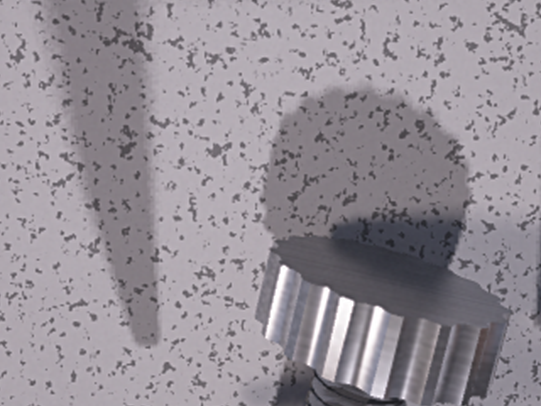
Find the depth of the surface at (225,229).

116 millimetres

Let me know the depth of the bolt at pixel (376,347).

80 millimetres

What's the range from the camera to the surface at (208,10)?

108 millimetres

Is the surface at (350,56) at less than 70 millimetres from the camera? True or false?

false

